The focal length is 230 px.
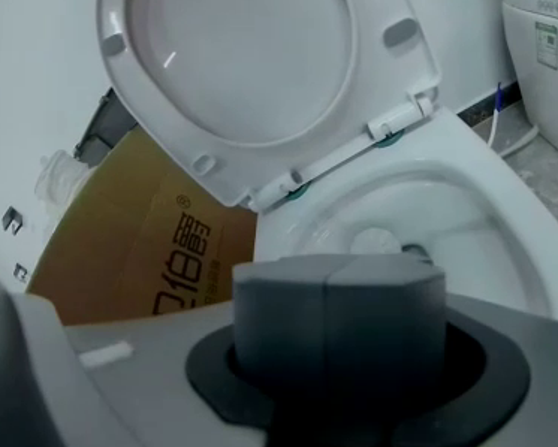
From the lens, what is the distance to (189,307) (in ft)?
1.427

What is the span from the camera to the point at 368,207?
334 mm

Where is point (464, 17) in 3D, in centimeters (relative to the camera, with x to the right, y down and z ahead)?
(42.4, -51.6, 28.3)

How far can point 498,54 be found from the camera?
1.053 feet

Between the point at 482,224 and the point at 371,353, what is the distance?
9.80 inches

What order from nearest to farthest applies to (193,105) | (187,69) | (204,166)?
(187,69) < (193,105) < (204,166)

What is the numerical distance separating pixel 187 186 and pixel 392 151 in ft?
1.508

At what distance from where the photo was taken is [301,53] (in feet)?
0.679

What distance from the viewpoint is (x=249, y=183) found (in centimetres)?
34.0

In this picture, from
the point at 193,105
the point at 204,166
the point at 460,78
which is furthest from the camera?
the point at 460,78

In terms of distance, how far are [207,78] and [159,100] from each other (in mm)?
68

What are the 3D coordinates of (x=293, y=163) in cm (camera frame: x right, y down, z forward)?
(1.9, -8.4, 31.6)

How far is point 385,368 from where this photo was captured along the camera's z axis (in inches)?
2.09

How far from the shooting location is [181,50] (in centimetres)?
22.4

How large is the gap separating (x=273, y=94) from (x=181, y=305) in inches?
15.23

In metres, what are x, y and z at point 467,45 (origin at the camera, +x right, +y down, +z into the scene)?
(0.470, -0.472, 0.336)

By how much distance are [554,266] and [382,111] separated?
24.6 cm

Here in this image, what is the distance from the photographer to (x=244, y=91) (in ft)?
0.824

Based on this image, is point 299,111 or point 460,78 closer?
point 299,111

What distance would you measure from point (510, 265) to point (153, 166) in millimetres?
626

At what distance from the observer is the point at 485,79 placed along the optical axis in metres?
0.393

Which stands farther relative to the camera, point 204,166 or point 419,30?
point 204,166

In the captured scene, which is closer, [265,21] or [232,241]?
[265,21]
